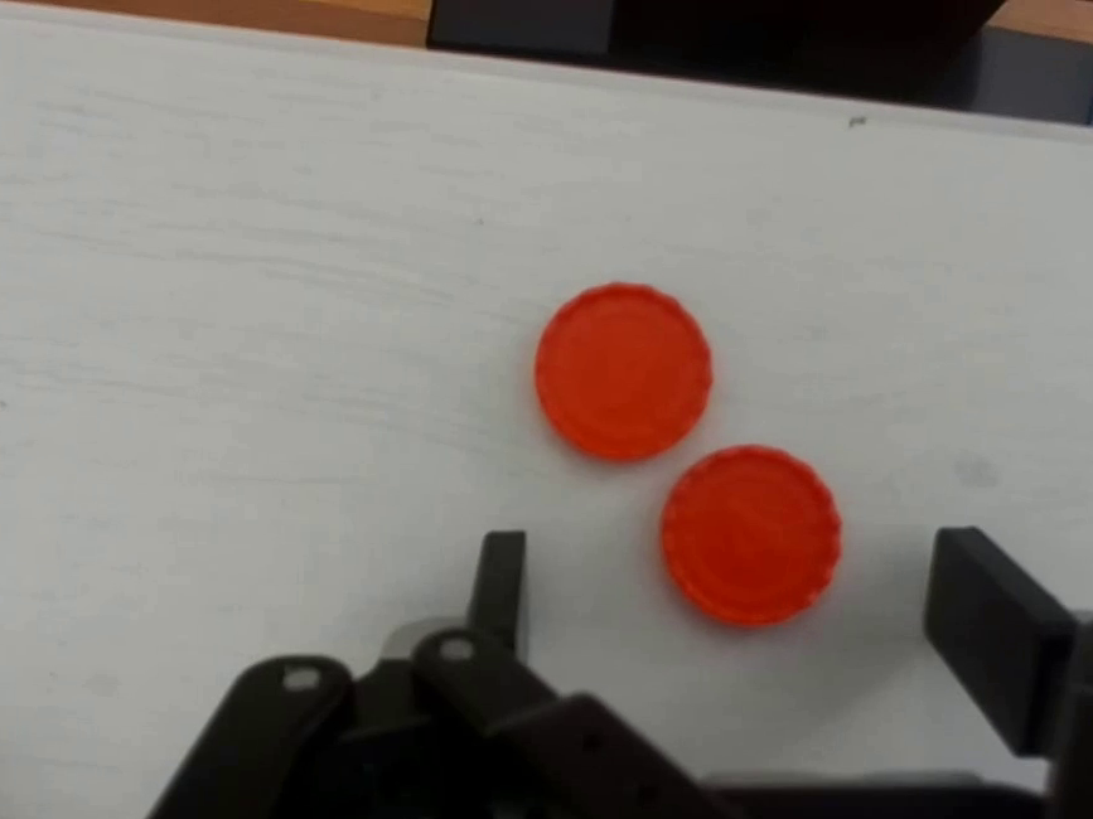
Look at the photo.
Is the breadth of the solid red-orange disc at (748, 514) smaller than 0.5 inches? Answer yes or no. no
